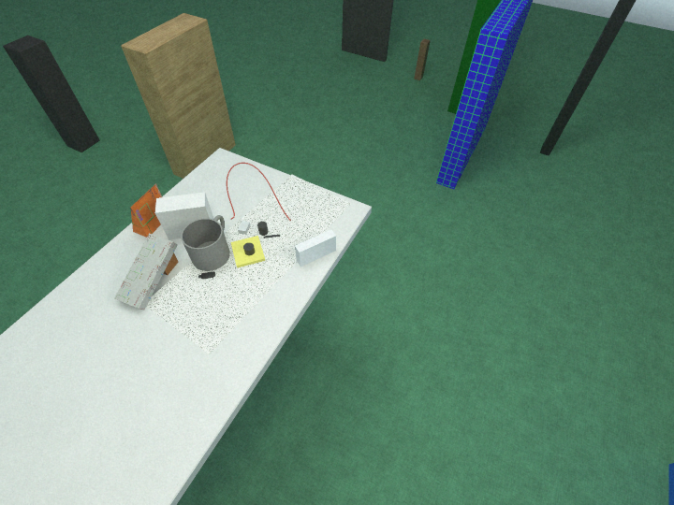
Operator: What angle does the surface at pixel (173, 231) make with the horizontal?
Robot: 90°.
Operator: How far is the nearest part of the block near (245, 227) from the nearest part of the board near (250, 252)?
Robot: 2.0 cm.
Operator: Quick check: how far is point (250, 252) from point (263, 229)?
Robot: 7.3 cm.
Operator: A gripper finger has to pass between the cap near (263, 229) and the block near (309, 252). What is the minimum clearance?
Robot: 11.2 cm.
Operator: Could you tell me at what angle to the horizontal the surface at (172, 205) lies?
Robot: 1°.
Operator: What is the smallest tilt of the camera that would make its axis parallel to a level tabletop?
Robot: 52°.
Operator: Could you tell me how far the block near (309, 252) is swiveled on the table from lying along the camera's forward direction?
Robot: 57°.
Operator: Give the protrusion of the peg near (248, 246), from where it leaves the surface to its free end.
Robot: 1.9 cm.
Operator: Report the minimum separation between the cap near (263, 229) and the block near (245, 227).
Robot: 2.8 cm.
